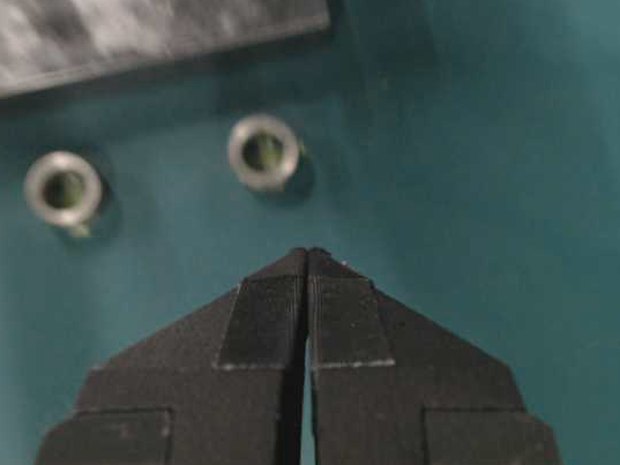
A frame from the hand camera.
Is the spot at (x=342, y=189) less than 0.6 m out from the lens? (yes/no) Yes
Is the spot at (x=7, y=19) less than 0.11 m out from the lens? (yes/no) No
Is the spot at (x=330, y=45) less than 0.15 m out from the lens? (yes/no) No
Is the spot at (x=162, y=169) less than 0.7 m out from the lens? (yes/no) Yes
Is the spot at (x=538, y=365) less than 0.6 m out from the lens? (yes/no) Yes
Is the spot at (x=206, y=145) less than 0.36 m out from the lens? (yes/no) Yes
